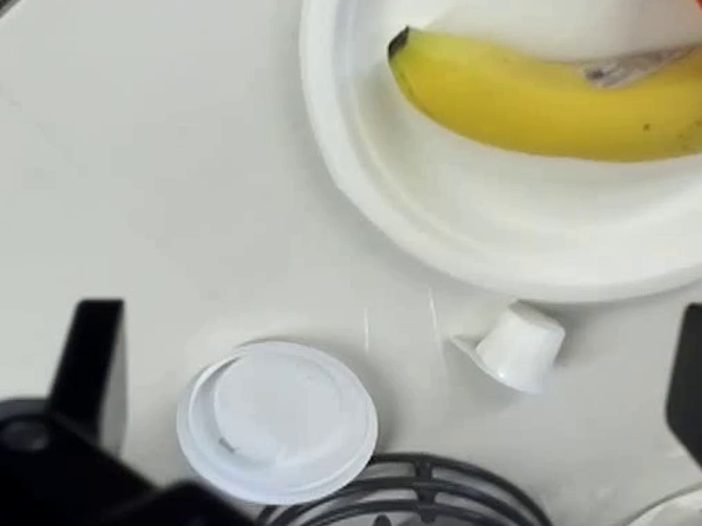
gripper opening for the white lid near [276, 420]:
9 centimetres.
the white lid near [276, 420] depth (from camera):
48 centimetres.
